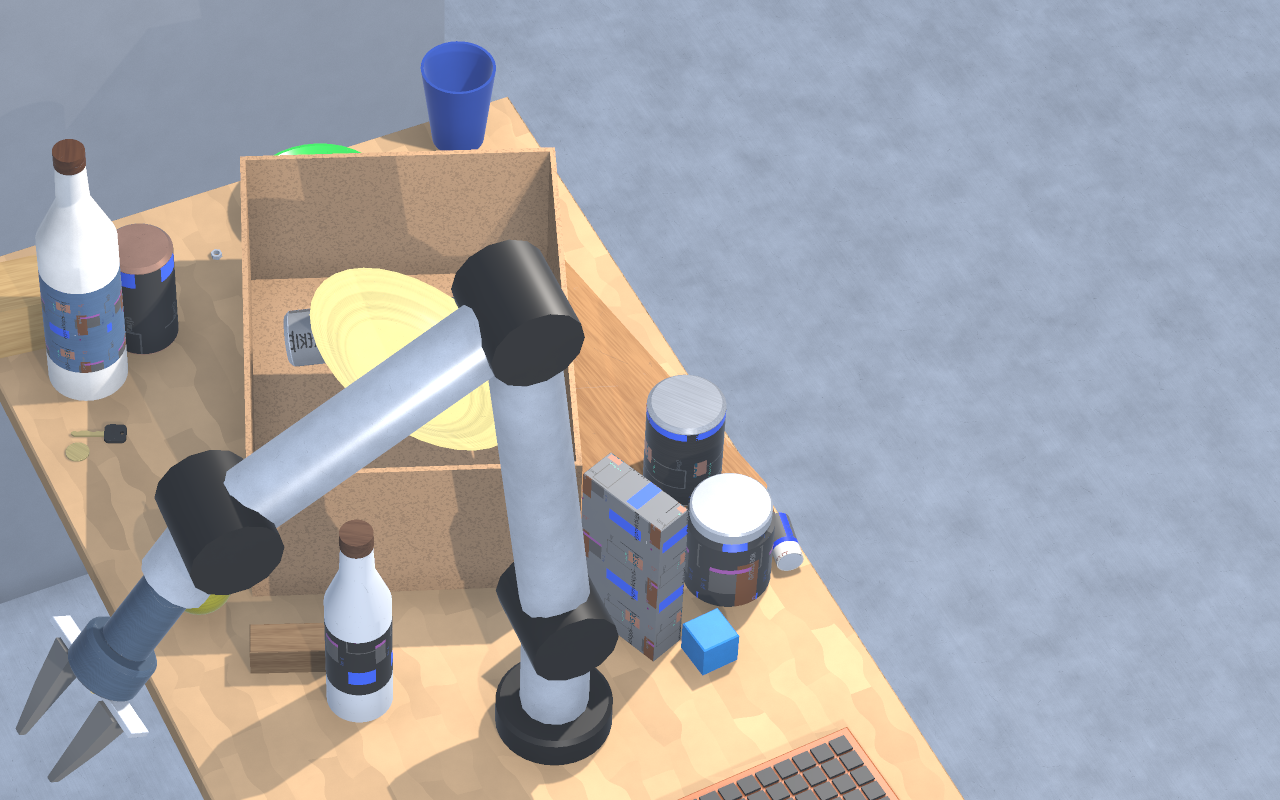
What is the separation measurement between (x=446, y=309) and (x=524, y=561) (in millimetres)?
452

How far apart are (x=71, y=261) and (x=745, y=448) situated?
131.6 cm

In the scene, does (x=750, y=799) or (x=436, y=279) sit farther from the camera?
(x=436, y=279)

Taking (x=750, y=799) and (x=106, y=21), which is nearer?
(x=750, y=799)

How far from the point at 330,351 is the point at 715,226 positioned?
1483 mm

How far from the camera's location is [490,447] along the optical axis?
397.3 centimetres

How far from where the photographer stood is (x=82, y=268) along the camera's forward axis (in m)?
4.021

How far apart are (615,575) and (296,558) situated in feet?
0.963

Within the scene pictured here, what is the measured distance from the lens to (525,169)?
417.7cm

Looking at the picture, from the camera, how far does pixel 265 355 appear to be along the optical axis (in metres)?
4.200

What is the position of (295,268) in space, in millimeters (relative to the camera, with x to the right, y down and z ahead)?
(-337, -128, 4257)

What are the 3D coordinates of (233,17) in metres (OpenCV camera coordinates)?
(-0.416, -0.391, 4.455)

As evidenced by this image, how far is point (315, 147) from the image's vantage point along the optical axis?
14.304 feet

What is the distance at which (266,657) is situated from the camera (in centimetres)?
393.1

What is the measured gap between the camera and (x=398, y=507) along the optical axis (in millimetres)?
3927

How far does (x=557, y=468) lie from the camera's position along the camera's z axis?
3.610m

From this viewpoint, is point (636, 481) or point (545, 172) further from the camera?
point (545, 172)
